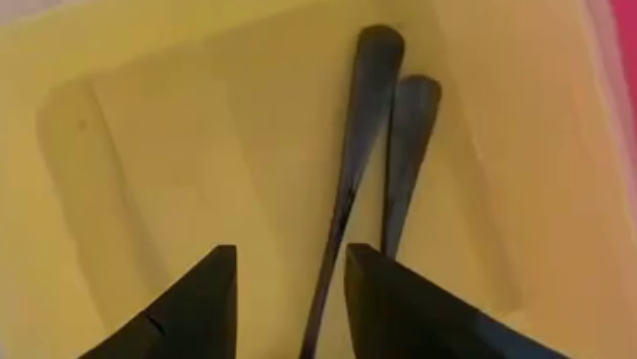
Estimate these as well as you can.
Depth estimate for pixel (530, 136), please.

23.8 cm

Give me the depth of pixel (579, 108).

24.1 cm

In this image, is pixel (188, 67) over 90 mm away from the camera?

yes

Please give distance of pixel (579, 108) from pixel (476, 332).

19.6 cm

